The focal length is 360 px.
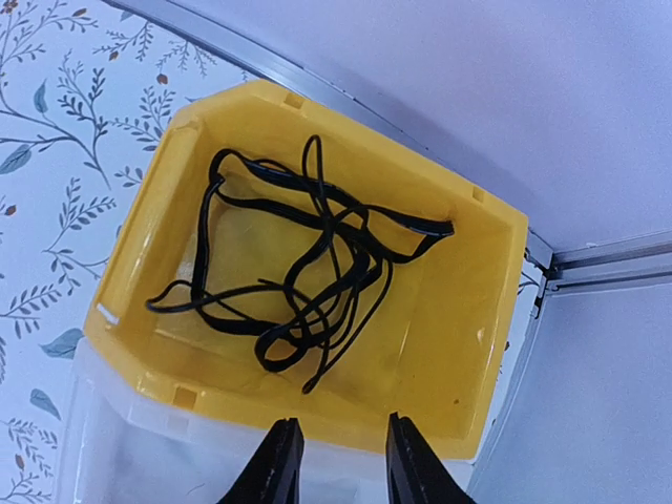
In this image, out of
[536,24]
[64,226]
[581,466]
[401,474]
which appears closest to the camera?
[401,474]

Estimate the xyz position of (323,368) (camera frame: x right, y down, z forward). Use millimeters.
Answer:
(-7, 64, 189)

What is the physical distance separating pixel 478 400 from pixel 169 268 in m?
0.156

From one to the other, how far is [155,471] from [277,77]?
26.3cm

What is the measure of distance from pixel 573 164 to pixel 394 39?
0.469 feet

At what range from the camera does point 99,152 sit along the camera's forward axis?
0.565ft

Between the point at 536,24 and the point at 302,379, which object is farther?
the point at 302,379

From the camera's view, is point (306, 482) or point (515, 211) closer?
point (515, 211)

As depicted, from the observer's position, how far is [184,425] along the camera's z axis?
0.100 m

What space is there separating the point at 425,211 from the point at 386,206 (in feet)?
0.060

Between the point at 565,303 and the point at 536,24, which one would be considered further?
the point at 565,303

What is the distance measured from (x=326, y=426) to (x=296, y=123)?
114mm

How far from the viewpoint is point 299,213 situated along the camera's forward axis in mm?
193

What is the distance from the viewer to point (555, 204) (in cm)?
24.5

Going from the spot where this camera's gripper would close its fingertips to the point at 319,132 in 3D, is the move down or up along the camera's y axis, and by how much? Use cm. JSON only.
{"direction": "up", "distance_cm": 9.8}

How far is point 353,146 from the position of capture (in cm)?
13.8

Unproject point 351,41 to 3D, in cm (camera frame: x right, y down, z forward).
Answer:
(0.9, -13.2, 20.1)

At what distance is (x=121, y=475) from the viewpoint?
146mm

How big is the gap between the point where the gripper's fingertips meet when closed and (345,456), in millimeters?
32

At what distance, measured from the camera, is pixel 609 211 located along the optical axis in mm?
216

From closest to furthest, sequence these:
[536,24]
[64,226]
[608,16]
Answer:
1. [608,16]
2. [536,24]
3. [64,226]

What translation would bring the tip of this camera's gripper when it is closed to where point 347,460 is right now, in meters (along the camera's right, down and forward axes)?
(0.002, 0.024, 0.022)

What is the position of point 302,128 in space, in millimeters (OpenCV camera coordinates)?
(-14, -48, 135)

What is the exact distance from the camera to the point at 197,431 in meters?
0.101

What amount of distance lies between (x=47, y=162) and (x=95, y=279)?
80mm

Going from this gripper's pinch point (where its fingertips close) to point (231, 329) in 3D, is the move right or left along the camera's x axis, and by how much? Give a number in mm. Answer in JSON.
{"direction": "left", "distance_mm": 53}

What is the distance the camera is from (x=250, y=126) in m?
0.142
